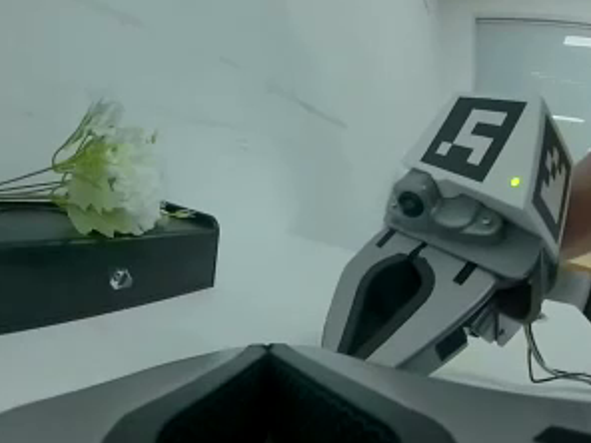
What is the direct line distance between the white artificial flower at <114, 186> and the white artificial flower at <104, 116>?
approximately 2.2 inches
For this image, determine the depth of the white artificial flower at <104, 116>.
approximately 8.4 inches
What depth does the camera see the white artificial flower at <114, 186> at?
approximately 8.4 inches
